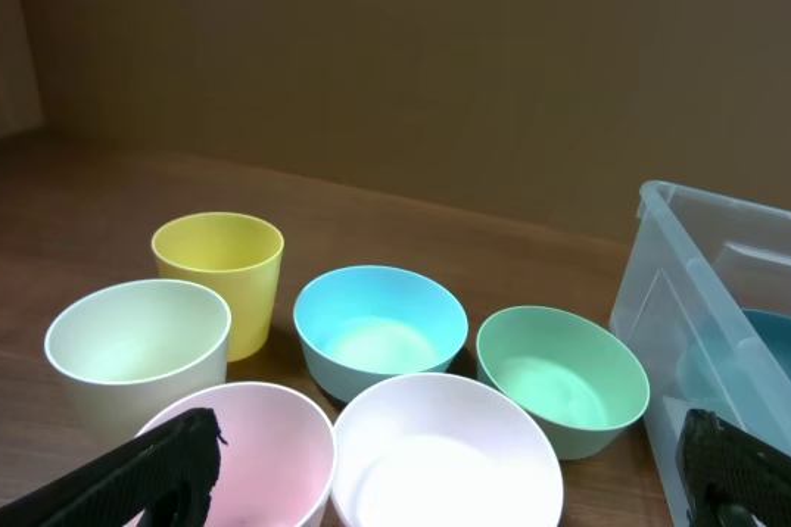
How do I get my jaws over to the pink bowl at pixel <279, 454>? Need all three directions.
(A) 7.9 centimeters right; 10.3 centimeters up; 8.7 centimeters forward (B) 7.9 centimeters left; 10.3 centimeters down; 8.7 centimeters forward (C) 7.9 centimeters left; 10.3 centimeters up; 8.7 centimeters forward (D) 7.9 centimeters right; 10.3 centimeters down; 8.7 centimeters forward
(B)
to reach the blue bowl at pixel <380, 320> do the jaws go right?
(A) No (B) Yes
(A)
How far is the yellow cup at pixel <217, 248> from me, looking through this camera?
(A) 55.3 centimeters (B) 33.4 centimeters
(B)
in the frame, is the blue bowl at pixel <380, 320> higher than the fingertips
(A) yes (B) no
(A)
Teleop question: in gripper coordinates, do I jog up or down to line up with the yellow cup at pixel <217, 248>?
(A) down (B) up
(A)
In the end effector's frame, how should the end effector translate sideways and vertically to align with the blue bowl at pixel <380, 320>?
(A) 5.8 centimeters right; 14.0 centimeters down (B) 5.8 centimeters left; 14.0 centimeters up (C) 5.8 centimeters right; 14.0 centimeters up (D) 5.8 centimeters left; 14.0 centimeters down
(D)
